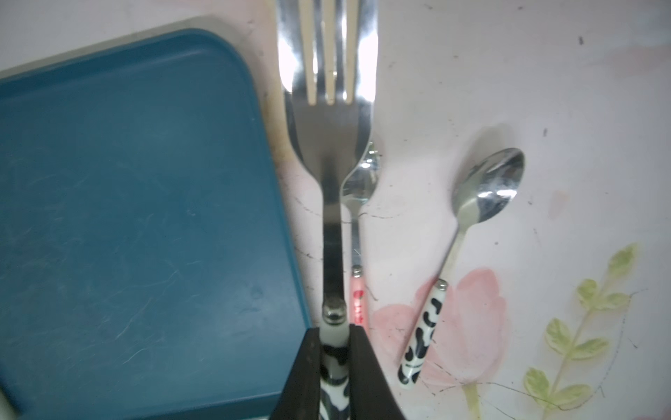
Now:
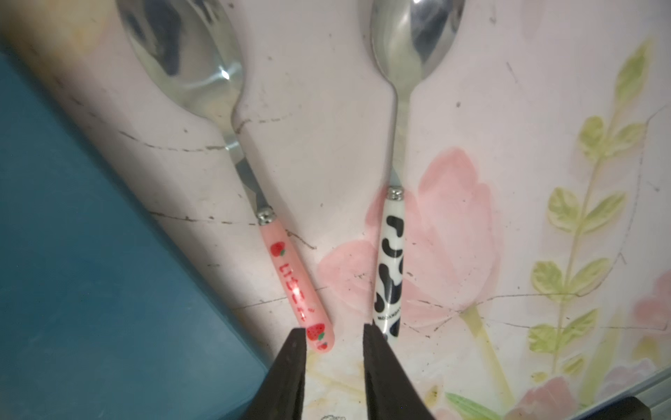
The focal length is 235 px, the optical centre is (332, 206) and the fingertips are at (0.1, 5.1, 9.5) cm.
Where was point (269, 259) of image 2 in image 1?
[349, 298]
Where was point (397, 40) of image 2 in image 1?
[469, 201]
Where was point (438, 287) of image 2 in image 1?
[452, 359]
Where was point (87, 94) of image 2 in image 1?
[287, 174]
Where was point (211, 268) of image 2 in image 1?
[308, 289]
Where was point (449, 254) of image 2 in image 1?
[466, 338]
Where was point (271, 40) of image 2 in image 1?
[395, 177]
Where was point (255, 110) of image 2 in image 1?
[372, 209]
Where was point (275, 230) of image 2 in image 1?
[359, 282]
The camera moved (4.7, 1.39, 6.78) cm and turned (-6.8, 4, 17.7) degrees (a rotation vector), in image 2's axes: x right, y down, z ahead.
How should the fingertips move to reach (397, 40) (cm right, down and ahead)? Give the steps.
In image 1: (469, 201)
Lens distortion: small, but non-square pixels can throw off triangulation
Estimated depth ≈ 9.2 cm
Right of the camera ≈ 2.6 cm
Down from the camera ≈ -6.1 cm
Offset = (right, down, depth) - fingertips = (2.6, -6.1, 9.2) - (0.1, 5.1, 9.5) = (2.5, -11.2, -0.3) cm
Is that point where the fingertips would close? no
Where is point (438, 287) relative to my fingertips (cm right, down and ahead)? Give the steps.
In image 1: (452, 359)
Lens distortion: small, but non-square pixels can throw off triangulation
Estimated depth ≈ 14.3 cm
Right of the camera ≈ 6.5 cm
Down from the camera ≈ 4.6 cm
Offset = (right, down, depth) - fingertips = (6.5, 4.6, 14.3) - (0.1, 5.1, 9.5) = (6.4, -0.5, 4.8) cm
Is that point where the fingertips would close? no
